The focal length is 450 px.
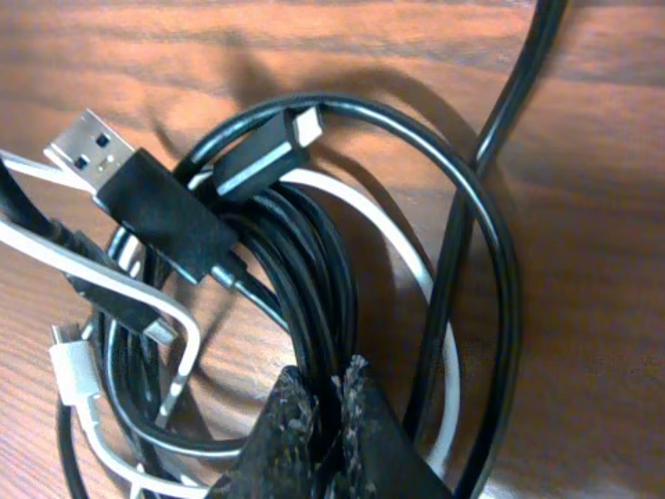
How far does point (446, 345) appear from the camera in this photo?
96mm

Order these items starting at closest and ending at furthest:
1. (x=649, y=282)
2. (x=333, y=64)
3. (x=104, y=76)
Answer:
(x=649, y=282) → (x=333, y=64) → (x=104, y=76)

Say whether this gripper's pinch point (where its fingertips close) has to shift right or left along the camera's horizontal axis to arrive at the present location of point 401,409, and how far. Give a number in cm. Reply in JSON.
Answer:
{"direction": "right", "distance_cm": 1.9}

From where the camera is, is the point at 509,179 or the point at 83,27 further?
the point at 83,27

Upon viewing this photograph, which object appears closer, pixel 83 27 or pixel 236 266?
pixel 236 266

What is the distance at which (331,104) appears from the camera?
95 mm

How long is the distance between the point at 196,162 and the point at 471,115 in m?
0.062

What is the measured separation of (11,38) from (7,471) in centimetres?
16.9

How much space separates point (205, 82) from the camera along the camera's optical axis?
125 mm

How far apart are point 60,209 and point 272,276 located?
4.08 inches

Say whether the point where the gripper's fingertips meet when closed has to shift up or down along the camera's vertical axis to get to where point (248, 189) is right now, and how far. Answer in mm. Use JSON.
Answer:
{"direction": "up", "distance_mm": 47}

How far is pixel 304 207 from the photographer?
99mm

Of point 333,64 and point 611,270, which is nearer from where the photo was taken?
point 611,270

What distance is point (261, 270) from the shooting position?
0.369ft

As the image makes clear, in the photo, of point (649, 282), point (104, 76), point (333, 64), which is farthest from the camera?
point (104, 76)

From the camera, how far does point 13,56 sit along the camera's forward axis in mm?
167

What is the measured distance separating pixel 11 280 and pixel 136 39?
105 millimetres

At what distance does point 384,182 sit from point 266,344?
0.052 m

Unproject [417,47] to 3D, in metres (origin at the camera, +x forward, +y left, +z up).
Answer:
(0.100, -0.019, 0.045)

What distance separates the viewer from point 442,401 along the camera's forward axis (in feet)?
0.324

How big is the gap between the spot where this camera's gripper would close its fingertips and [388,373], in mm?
20

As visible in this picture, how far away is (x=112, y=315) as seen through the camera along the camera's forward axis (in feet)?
0.332

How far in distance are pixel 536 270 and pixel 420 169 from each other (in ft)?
0.104

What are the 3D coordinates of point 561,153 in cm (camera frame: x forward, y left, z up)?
(8.8, -4.4, 1.9)

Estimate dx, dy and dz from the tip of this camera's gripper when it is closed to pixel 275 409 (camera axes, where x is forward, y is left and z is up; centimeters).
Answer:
(-1.8, 0.6, 0.7)

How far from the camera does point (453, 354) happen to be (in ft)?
0.313

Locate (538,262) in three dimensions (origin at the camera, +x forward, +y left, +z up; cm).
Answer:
(9.0, -4.0, -0.3)
